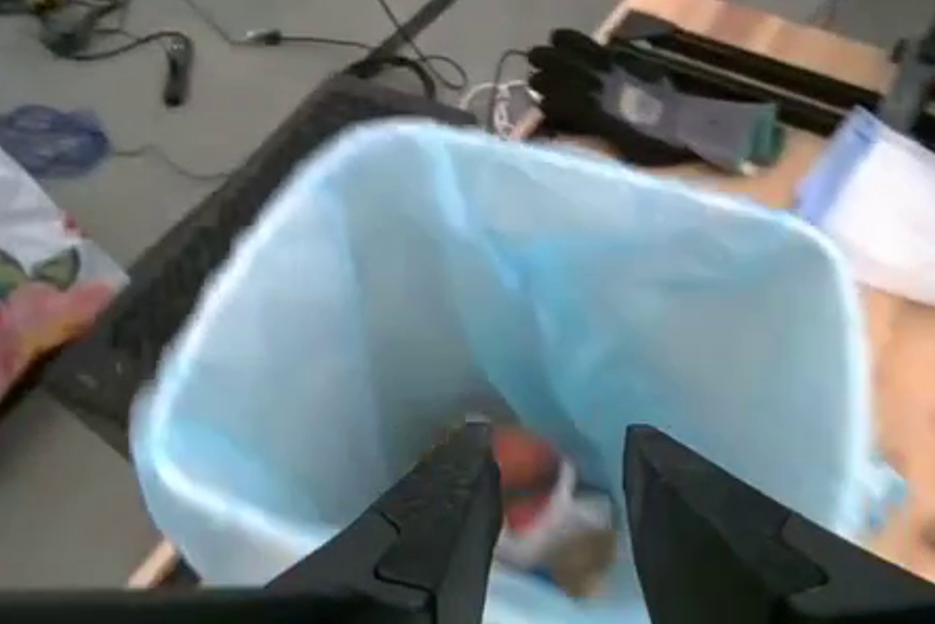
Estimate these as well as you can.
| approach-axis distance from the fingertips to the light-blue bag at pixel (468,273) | 0.238 meters |
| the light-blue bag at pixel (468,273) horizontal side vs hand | left |
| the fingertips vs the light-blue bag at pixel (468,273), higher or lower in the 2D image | lower |
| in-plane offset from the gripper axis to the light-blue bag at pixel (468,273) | left by 0.029 meters; down by 0.029 meters |
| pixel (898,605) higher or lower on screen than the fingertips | lower |
